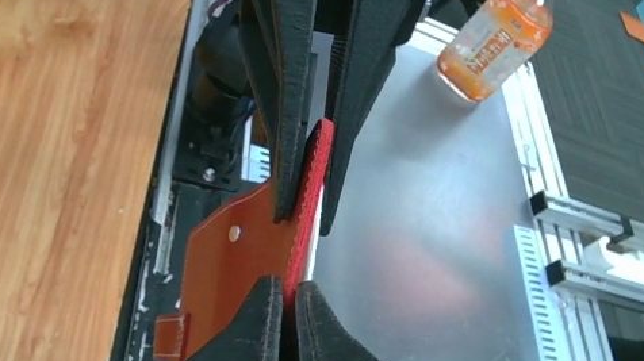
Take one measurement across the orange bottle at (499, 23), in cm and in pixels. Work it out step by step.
Real size ≈ 9.3 cm
Opposite edges: (482, 6), (531, 55)
Size in the image = √((531 − 482)² + (55 − 6)²) = 69 px
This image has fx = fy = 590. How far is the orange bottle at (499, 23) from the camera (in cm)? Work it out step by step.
Distance from the camera = focal length × real size ÷ size in the image = 590 × 9.3 ÷ 69 = 79.5 cm
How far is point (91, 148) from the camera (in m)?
0.56
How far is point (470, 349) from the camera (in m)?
0.64
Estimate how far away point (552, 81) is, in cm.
278.3
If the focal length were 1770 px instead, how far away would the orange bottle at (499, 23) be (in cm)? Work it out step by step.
Distance from the camera = focal length × real size ÷ size in the image = 1770 × 9.3 ÷ 69 = 238.6 cm
